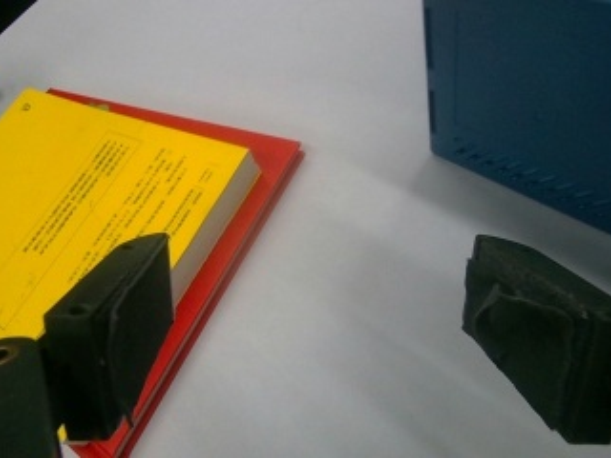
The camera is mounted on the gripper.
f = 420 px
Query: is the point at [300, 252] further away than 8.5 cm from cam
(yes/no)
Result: yes
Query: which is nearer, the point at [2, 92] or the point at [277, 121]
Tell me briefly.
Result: Should be the point at [277, 121].
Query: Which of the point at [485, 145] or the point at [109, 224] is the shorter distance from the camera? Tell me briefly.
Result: Closer: the point at [485, 145]
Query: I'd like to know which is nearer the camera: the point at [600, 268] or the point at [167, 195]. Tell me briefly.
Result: It looks like the point at [600, 268] is nearer.
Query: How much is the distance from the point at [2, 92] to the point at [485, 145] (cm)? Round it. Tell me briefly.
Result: Roughly 42 cm.
